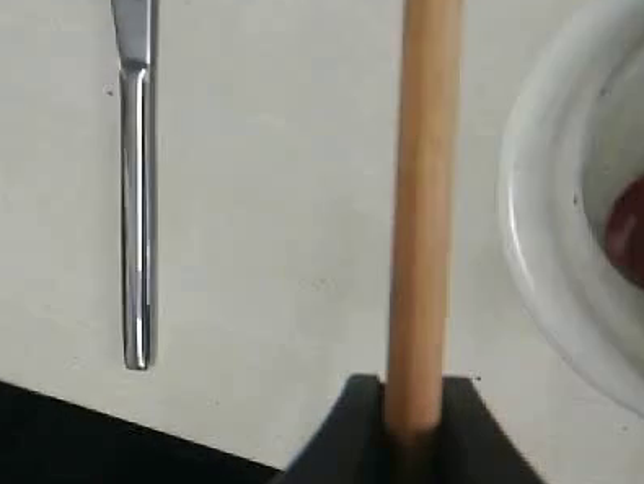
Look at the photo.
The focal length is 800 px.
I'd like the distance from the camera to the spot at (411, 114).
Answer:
It's roughly 9.8 cm from the lens.
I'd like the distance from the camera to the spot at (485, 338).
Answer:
It's roughly 26.9 cm from the lens.
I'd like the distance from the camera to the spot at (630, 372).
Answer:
It's roughly 20.8 cm from the lens.
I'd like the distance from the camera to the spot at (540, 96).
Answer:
It's roughly 19.4 cm from the lens.
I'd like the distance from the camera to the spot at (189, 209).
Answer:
It's roughly 29.5 cm from the lens.
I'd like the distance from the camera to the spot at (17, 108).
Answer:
It's roughly 30.8 cm from the lens.
